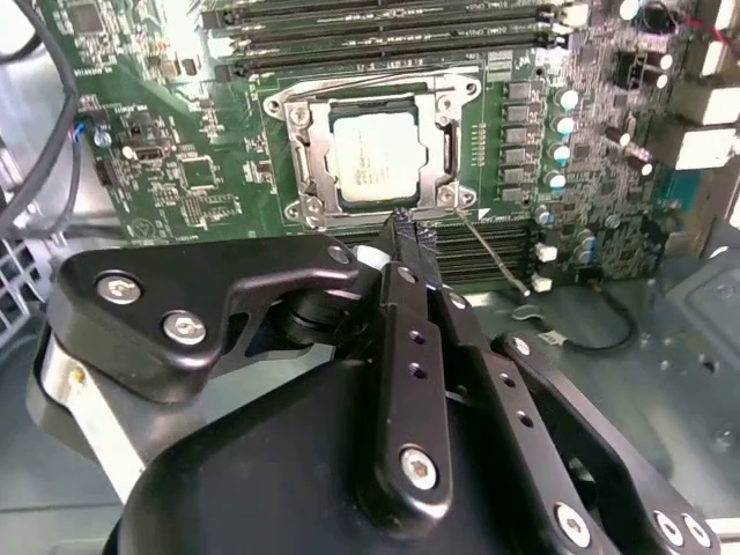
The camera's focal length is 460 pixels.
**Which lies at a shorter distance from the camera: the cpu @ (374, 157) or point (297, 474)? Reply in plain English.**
Point (297, 474) is in front.

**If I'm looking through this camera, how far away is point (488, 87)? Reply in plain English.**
Approximately 21.5 centimetres.

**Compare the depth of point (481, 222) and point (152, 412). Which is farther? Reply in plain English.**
Point (481, 222) lies farther out.

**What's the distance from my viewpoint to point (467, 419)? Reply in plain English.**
8.7 centimetres.

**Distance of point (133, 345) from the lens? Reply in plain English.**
Approximately 6.5 centimetres.

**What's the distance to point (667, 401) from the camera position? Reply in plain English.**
Around 20.1 centimetres.

